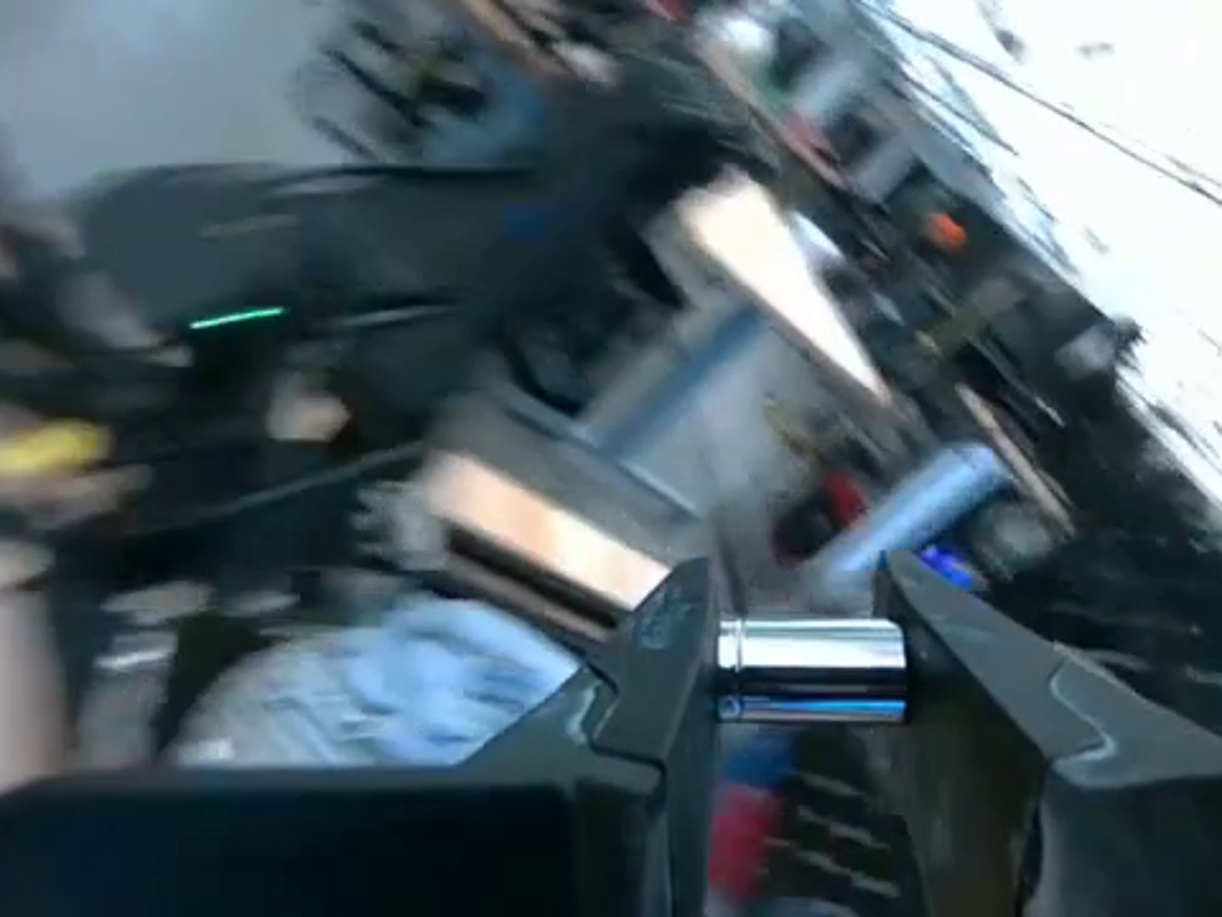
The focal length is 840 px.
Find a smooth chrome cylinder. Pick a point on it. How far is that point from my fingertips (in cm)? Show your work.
Where the fingertips would meet: pixel (783, 596), depth ≈ 10.9 cm
Smooth chrome cylinder: pixel (805, 671), depth ≈ 9.5 cm
Ahead = object depth - fingertip depth = 9.5 - 10.9 = -1.4 cm
Right of the fingertips ≈ 0.1 cm
Down from the fingertips ≈ 0.6 cm
Straight-line distance = √(ahead² + right² + down²) = √((-1.4)² + 0.1² + 0.6²) = 1.5 cm
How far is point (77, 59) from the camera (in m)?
2.056
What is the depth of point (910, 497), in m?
1.946
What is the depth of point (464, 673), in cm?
54.0
